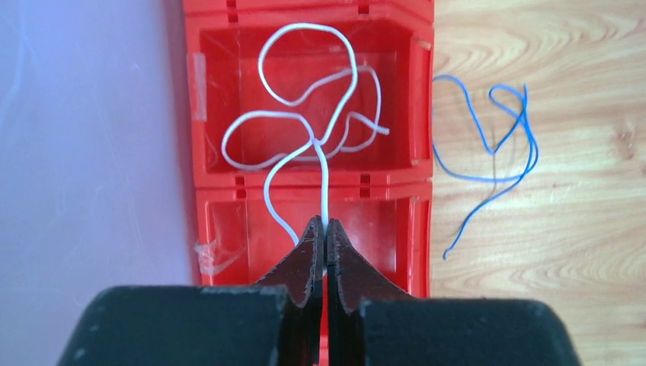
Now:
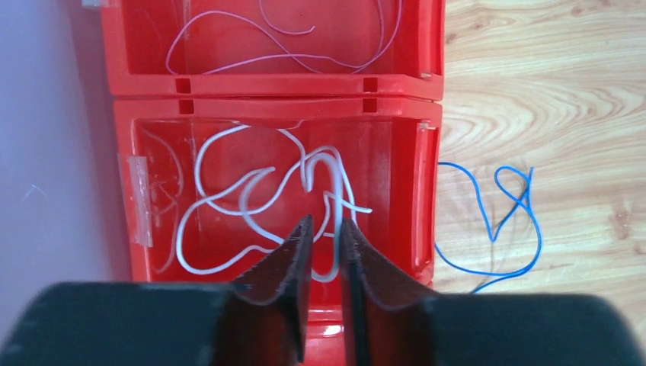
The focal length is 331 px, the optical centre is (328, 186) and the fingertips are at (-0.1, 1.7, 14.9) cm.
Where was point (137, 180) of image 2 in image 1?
[199, 72]
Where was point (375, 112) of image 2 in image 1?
[367, 13]
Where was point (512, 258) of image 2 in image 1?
[514, 176]
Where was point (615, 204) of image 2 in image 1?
[617, 125]
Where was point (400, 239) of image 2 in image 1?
[401, 142]
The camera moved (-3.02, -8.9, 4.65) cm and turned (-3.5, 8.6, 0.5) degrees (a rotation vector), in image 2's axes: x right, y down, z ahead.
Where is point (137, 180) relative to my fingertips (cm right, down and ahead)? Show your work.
Same point in image 1: (199, 72)
Lens distortion: small
Corrected for the turn = (199, 72) rotated by (3.5, -8.6, -0.5) degrees = (132, 41)
Parallax in y = 41 - 180 = -139 px
Pixels from centre = 41 - 186 = -145 px
Depth = (focal length · move down - pixels from centre · move ahead) / parallax = (331 · (-8.9) - (-145) · 4.65) / (-139) = (-2945.9 - (-674.25)) / (-139) = -2271.65 / (-139) = 16.3 cm
Right of the camera = (x - centre x) · depth / focal length = (137 - 328) · 16.3 / 331 = -9.4 cm
Down from the camera = (y - centre y) · depth / focal length = (180 - 186) · 16.3 / 331 = -0.3 cm
From the fingertips = (right, down, depth) - fingertips = (-9.4, -0.3, 16.3) - (-0.1, 1.7, 14.9) = (-9.3, -2.0, 1.4) cm
If I closed now, would that point be between the fingertips? no
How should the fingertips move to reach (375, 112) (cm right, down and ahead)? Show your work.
Same point in image 1: (367, 13)
Lens distortion: small
Corrected for the turn = (367, 13) rotated by (3.5, -8.6, -0.5) degrees = (316, -13)
Parallax in y = -13 - 112 = -125 px
Pixels from centre = -13 - 186 = -199 px
Depth = (focal length · move down - pixels from centre · move ahead) / parallax = (331 · (-8.9) - (-199) · 4.65) / (-125) = (-2945.9 - (-925.35)) / (-125) = -2020.55 / (-125) = 16.2 cm
Right of the camera = (x - centre x) · depth / focal length = (375 - 328) · 16.2 / 331 = 2.3 cm
Down from the camera = (y - centre y) · depth / focal length = (112 - 186) · 16.2 / 331 = -3.6 cm
From the fingertips = (right, down, depth) - fingertips = (2.3, -3.6, 16.2) - (-0.1, 1.7, 14.9) = (2.4, -5.3, 1.3) cm
If I closed now, would that point be between the fingertips? no
